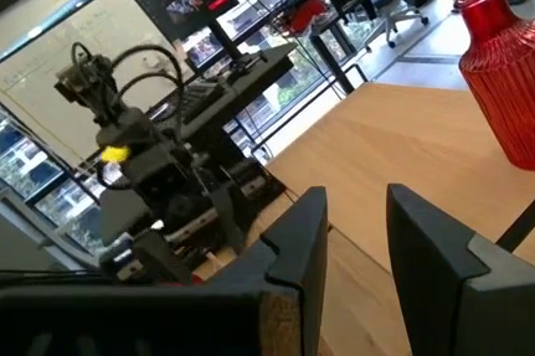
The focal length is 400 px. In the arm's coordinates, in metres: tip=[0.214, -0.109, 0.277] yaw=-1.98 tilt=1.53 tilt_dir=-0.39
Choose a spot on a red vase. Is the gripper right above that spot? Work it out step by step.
Red vase: at (513, 65)
Spot straight below the gripper: below the picture
Offset right in the picture ~ 0.092 m
Offset up in the picture ~ 0.143 m
Picture right, in the arm's axes = (cos(yaw), sin(yaw)) = (cos(-1.98), sin(-1.98)) = (-0.398, -0.917)
Picture up, in the arm's axes = (-sin(yaw), cos(yaw)) = (0.917, -0.398)
Move = offset right * picture right + offset up * picture up = 0.092 * (-0.398, -0.917) + 0.143 * (0.917, -0.398) = (0.095, -0.141) m
New position = tip + move = (0.214, -0.109) + (0.095, -0.141) = (0.309, -0.250) m
Distance to move = sqrt(0.095**2 + (-0.141)**2) = 0.170 m
Lined up (within 0.02 m)? 0.170 >= 0.02, so no
